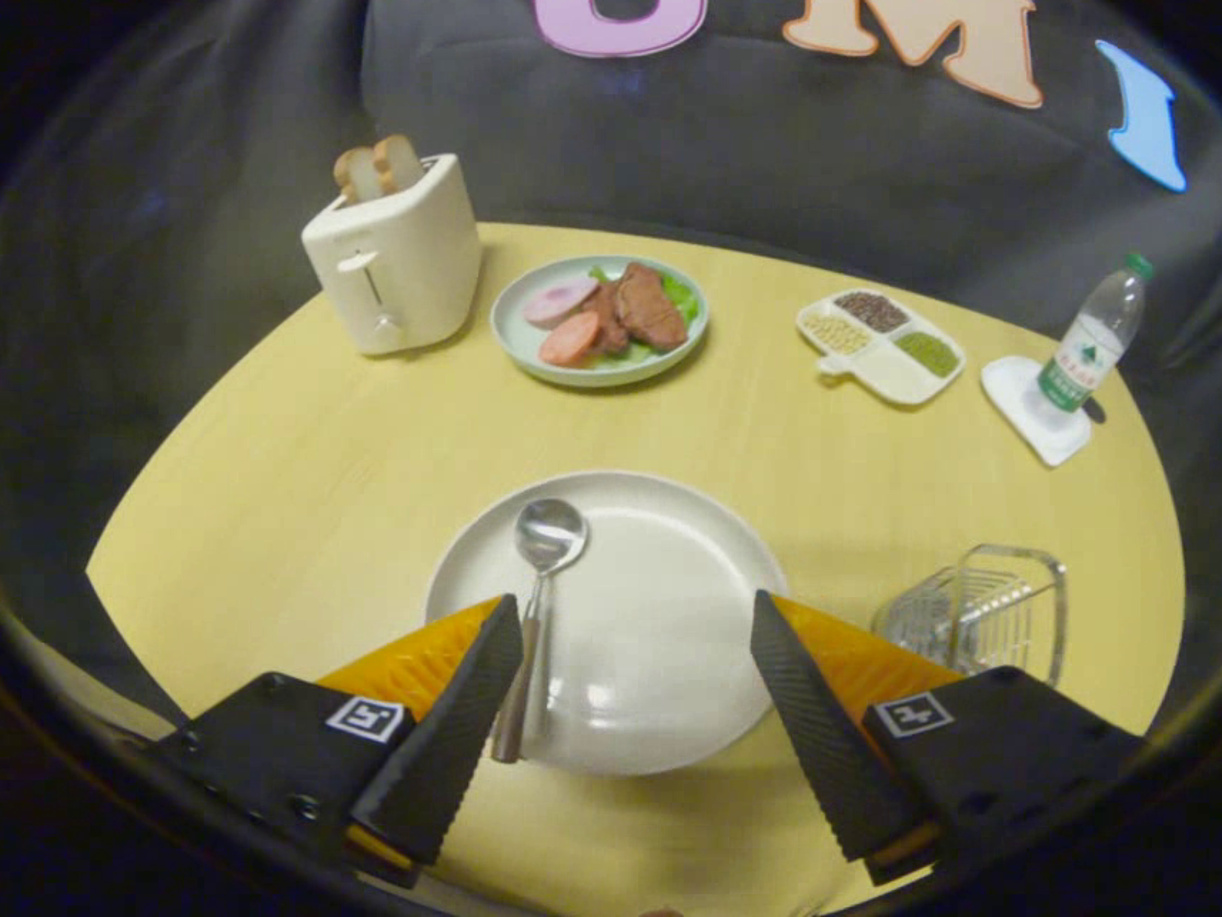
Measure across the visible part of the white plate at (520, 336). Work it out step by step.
True size ≈ 21.6 cm
Edge pixels: (491, 320), (707, 320)
Size in pixels = 707 - 491 = 216 px
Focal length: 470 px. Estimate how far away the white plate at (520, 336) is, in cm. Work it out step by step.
Depth = focal length * true size / size in pixels = 470 * 21.6 / 216 = 47.0 cm
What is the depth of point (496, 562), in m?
0.27
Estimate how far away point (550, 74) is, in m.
0.46
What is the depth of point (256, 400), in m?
0.39
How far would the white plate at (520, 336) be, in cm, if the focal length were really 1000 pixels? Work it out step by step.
Depth = focal length * true size / size in pixels = 1000 * 21.6 / 216 = 100.0 cm
